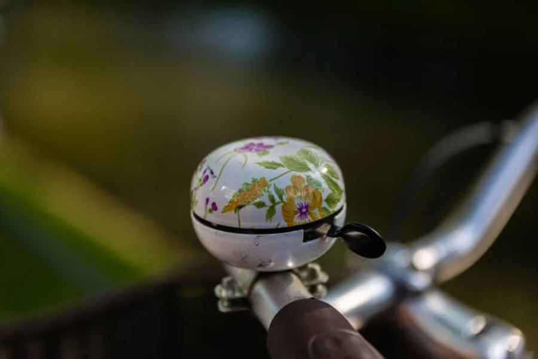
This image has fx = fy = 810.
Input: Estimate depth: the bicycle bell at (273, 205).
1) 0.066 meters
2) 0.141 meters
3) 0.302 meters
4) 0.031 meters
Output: 3
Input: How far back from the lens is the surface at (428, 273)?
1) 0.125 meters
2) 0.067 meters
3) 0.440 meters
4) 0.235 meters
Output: 3
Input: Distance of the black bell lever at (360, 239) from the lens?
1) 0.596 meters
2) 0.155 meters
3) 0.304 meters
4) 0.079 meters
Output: 3
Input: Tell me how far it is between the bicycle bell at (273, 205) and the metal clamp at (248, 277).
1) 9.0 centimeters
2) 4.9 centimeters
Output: 2
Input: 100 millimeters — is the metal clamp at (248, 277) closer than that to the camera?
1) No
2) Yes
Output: 1
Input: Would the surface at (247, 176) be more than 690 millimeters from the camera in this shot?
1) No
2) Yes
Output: 1
